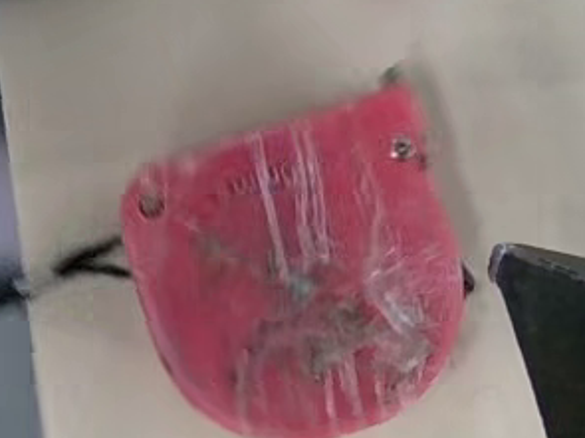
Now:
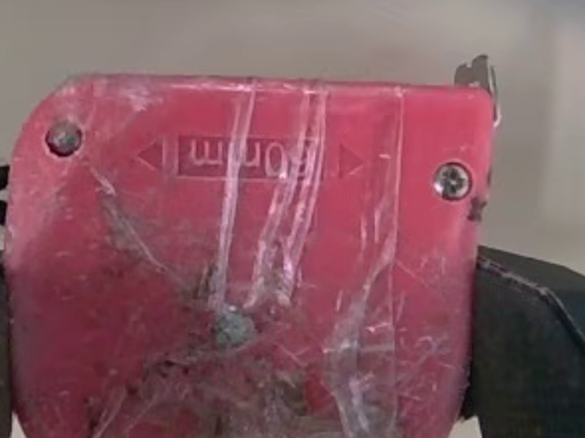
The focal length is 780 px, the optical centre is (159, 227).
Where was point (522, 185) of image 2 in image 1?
[511, 46]
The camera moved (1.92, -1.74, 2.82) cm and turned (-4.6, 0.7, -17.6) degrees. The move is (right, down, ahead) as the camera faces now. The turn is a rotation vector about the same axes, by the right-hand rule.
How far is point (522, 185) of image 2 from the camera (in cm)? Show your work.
Match in image 1: (511, 46)
Lens distortion: small
Without the rotation = (511, 46) rotated by (4.6, -0.7, 17.6) degrees = (553, 97)
Disparity in y = 97 - 185 = -88 px
Pixels from centre = 97 - 227 = -130 px
Depth = (focal length * move down - pixels from centre * move ahead) / disparity = (780 * (-1.74) - (-130) * 2.82) / (-88) = (-1357.2 - (-366.6)) / (-88) = -990.6 / (-88) = 11.3 cm
